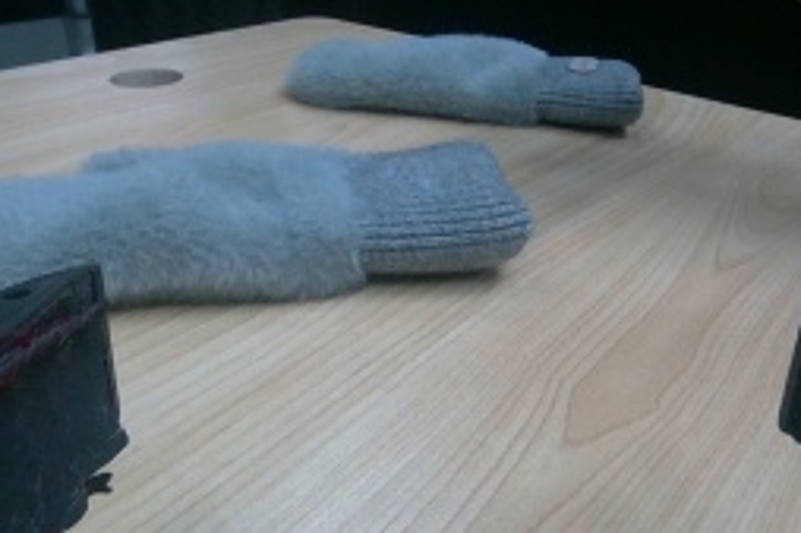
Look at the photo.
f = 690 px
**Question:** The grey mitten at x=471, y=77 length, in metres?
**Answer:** 0.209 m

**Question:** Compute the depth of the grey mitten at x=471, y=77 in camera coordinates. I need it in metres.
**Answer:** 0.409 m

